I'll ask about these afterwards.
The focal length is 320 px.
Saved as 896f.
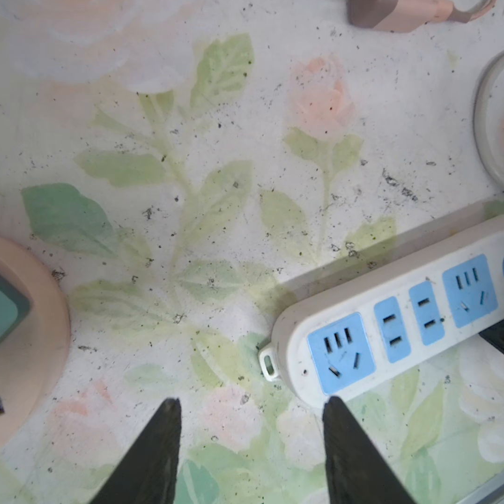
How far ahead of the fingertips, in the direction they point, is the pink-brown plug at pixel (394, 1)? I'd say 15.8 cm.
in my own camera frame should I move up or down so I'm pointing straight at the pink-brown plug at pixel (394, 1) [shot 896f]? Looks like up.
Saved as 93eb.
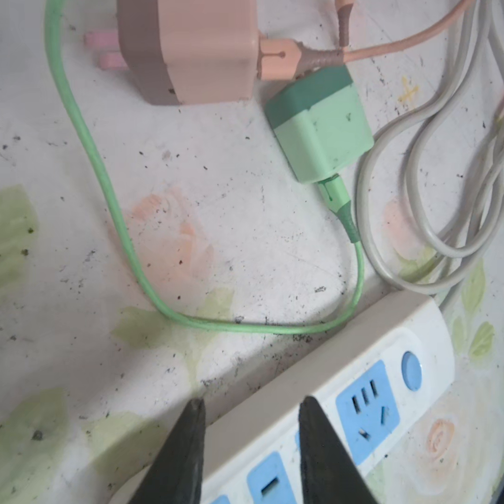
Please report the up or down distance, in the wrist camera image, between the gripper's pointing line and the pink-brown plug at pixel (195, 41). That's 9.6 cm up, gripper frame.
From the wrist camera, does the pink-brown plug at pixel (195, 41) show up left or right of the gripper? Looks like left.
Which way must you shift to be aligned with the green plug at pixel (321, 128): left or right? The green plug at pixel (321, 128)? right.
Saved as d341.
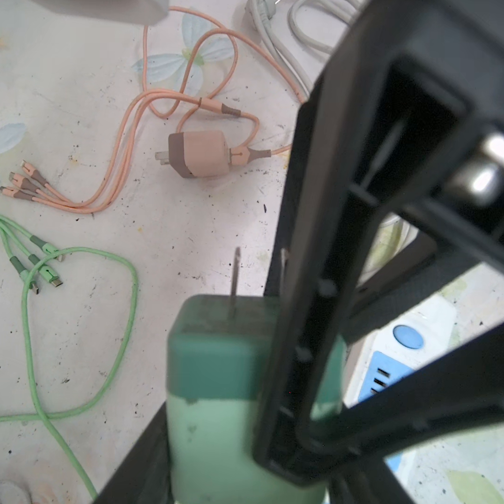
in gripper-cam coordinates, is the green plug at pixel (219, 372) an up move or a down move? Direction: up.
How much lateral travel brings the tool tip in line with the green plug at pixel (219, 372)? Estimate: 0.8 cm left.
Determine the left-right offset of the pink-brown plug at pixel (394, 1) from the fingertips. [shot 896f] That's 8.0 cm right.
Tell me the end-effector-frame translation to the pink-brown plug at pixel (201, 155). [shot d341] I'd say 4.3 cm left, 2.9 cm up and 19.7 cm forward.
